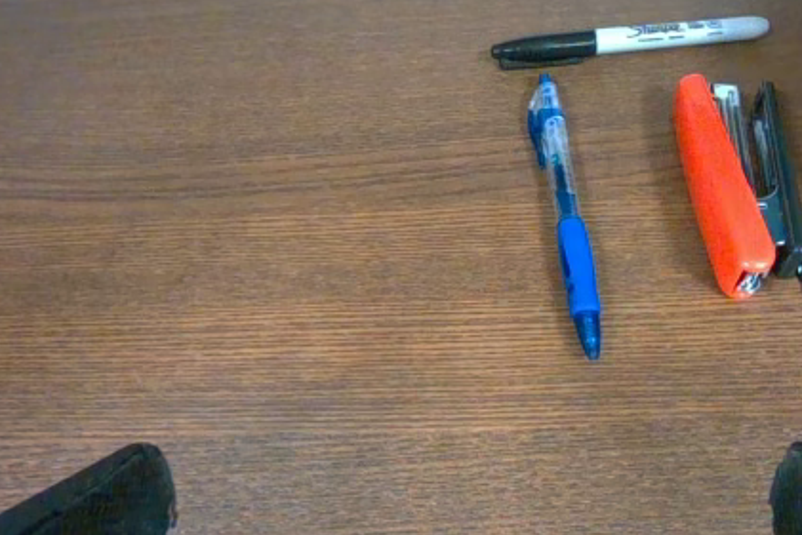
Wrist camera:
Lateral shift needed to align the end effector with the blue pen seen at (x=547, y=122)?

1.2 inches right to line up with the blue pen.

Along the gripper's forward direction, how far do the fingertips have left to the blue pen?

Looks like 7.8 inches.

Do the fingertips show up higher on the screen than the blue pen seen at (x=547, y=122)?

No.

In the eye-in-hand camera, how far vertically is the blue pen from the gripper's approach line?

It's 0.2 inches up.

